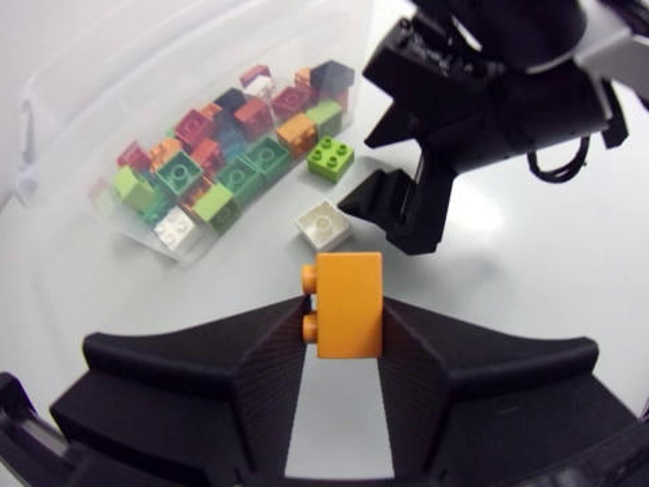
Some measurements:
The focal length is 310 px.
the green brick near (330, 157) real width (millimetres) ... 36
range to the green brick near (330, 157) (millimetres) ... 264
